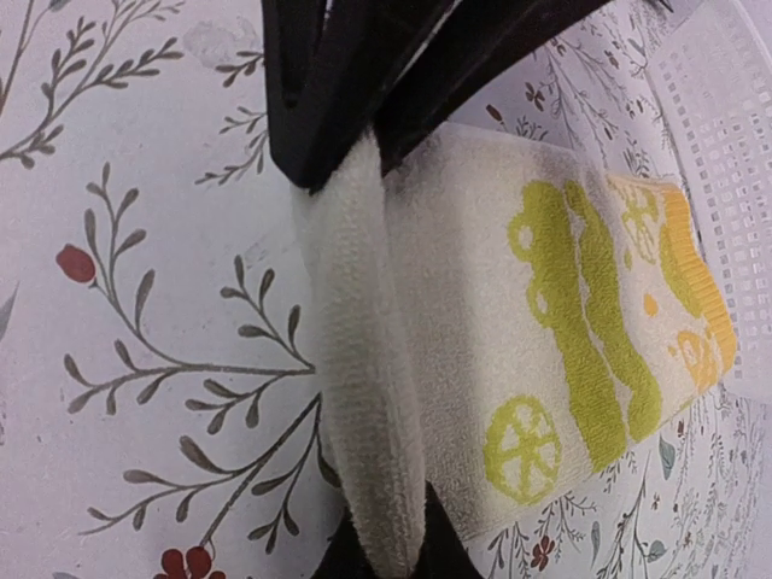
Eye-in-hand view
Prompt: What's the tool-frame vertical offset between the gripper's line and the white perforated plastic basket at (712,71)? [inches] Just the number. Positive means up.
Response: 5.5

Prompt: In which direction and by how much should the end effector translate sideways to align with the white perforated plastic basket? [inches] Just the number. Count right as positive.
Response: 9.0

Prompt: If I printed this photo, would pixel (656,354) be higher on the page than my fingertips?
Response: yes

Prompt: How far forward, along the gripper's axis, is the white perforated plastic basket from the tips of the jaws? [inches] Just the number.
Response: 7.2

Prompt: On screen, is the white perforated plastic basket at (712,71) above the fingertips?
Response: yes

